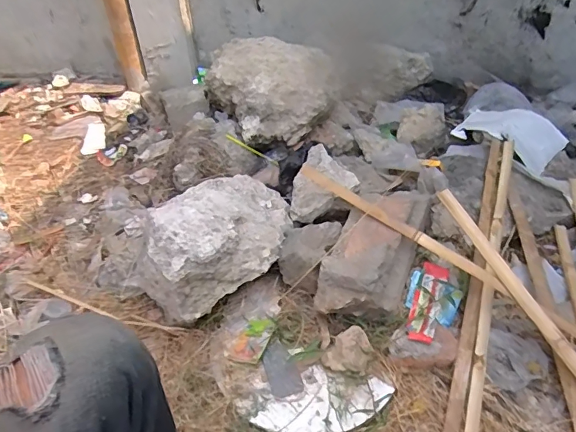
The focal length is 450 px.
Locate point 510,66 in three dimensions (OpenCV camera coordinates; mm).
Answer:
(713, -481, 1437)

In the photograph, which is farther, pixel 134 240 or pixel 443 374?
pixel 134 240

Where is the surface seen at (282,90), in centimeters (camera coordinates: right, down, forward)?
(-1.4, -32.3, 115.7)

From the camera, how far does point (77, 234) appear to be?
113.5cm

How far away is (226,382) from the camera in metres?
0.855

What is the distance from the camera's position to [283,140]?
47.25 inches

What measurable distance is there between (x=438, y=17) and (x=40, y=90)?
136.9 centimetres

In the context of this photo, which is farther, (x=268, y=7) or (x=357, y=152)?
(x=268, y=7)

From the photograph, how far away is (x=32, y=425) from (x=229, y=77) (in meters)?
1.076

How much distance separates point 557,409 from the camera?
0.769 metres

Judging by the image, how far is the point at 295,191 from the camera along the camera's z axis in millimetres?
1056

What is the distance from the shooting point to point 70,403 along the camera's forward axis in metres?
0.334

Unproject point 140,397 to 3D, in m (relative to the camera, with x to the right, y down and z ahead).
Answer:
(-0.128, 0.157, 0.388)

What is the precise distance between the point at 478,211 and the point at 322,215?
36.3 centimetres

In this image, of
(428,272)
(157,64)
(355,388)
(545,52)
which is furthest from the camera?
(157,64)

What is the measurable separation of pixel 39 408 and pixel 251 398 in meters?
0.559

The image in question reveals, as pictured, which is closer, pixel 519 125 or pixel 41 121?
pixel 519 125

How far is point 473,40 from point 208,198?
3.298 ft

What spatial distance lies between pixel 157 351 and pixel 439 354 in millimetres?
558

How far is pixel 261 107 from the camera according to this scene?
45.33 inches

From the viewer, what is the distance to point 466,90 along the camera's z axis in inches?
56.50

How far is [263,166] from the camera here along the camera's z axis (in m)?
1.213

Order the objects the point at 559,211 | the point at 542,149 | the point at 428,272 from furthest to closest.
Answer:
the point at 542,149, the point at 559,211, the point at 428,272
